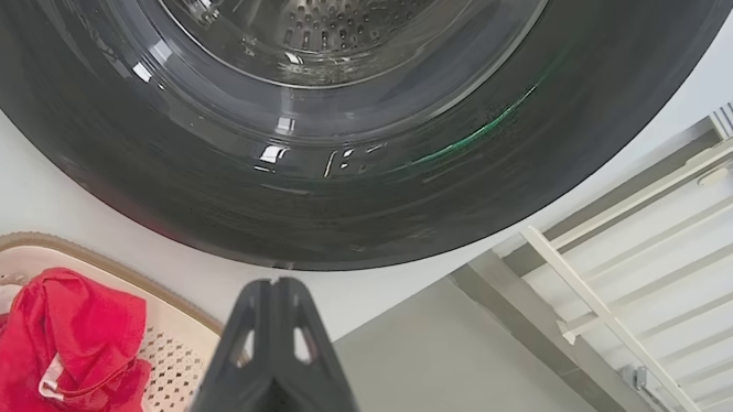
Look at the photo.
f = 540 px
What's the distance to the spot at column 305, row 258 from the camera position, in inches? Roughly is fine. 17 inches.
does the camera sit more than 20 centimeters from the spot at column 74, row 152 Yep.
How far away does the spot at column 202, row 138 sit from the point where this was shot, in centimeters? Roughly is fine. 39 centimeters.
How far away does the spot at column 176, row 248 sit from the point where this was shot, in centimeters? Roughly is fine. 48 centimeters.
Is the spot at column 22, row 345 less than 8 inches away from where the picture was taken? Nope.
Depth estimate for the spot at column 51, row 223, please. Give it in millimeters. 453 millimeters.
